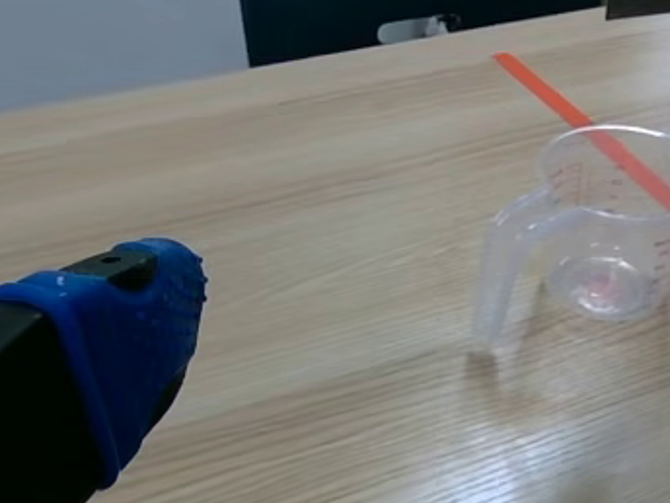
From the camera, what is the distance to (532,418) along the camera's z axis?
1.260ft

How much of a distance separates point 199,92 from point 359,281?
0.298 m

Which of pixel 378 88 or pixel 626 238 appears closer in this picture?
pixel 626 238

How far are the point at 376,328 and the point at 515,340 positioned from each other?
0.080 meters

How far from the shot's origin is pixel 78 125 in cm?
66.2

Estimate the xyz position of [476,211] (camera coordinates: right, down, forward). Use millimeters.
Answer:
(98, -28, 527)

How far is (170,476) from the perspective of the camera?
37.9 cm

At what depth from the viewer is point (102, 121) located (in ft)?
2.176

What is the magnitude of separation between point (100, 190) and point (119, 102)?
0.456 feet

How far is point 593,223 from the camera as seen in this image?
37.5 cm

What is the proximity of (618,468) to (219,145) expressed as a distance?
0.398 metres

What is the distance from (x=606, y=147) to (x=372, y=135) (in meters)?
0.223

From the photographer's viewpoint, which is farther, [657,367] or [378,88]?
[378,88]

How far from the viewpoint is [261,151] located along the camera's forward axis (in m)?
0.610

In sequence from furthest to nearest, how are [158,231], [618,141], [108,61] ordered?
[108,61] → [158,231] → [618,141]

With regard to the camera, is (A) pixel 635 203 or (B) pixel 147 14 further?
(B) pixel 147 14

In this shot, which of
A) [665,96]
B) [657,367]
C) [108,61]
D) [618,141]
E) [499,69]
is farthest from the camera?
[108,61]

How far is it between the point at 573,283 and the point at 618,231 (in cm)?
5.4

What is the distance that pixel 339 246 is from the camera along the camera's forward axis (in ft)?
1.669

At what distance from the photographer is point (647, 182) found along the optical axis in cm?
43.7

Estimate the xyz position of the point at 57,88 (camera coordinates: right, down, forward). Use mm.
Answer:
(-573, -339, 1704)

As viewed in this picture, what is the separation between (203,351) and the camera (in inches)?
17.47

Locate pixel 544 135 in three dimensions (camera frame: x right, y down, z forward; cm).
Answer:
(16.7, -9.3, 60.1)
